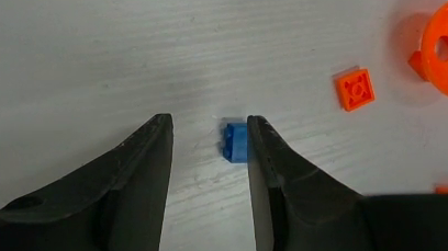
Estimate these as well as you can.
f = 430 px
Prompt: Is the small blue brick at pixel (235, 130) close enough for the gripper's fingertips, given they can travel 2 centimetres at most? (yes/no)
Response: No.

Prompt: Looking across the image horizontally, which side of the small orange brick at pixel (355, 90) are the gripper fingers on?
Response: left

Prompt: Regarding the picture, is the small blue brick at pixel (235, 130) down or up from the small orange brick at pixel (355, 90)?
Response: down

